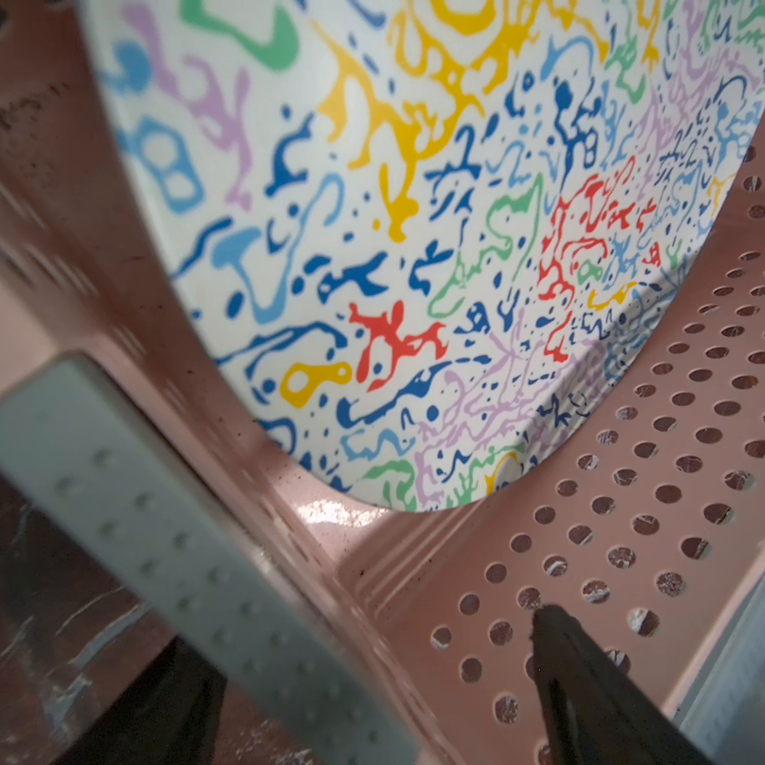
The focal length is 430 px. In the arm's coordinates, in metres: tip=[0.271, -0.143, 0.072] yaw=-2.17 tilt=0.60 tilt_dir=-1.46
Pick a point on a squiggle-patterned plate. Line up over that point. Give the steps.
Squiggle-patterned plate: at (433, 184)
Where the gripper would land: (300, 525)
Gap right in the image ≈ 0.015 m
Gap up in the image ≈ 0.090 m
Image right, in the arm's axes = (cos(yaw), sin(yaw)) = (cos(-2.17), sin(-2.17)) = (-0.564, -0.826)
Image up, in the arm's axes = (-sin(yaw), cos(yaw)) = (0.826, -0.564)
Move = gap right × image right + gap up × image up = 0.015 × (-0.564, -0.826) + 0.090 × (0.826, -0.564) = (0.066, -0.063) m
Goal = tip + move = (0.271, -0.143) + (0.066, -0.063) = (0.337, -0.206) m
Distance to move = √(0.066² + (-0.063)²) = 0.091 m
Already lined up (within 0.02 m)? 0.091 ≥ 0.02, so no
